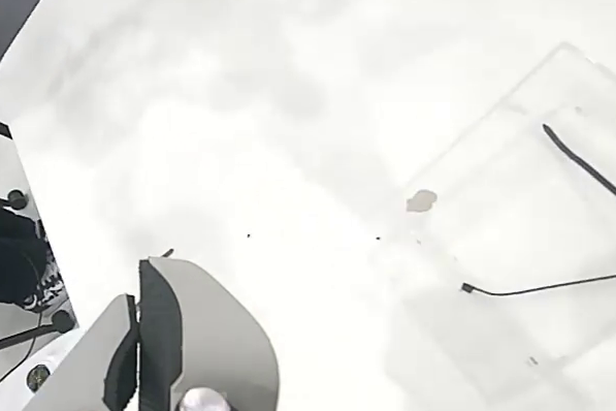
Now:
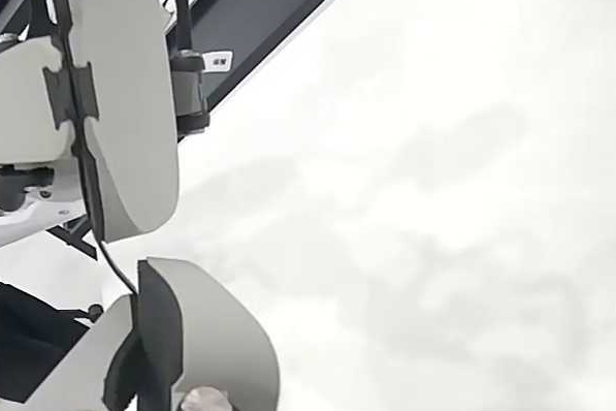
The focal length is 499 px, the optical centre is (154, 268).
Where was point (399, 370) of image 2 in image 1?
[301, 123]
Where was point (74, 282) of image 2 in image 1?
out of view
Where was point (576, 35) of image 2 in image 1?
out of view
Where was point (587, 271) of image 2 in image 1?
out of view
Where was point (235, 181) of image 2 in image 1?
out of view
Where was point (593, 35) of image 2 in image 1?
out of view
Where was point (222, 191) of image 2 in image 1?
[115, 7]
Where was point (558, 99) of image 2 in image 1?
out of view
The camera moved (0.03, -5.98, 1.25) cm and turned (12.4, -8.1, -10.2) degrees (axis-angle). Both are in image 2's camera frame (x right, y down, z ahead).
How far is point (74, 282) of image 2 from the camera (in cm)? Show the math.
In image 1: out of view, so can't triangulate
Depth by eye ≈ 160.6 cm
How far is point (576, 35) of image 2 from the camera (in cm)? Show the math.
In image 1: out of view, so can't triangulate
Depth by eye ≈ 27.8 cm
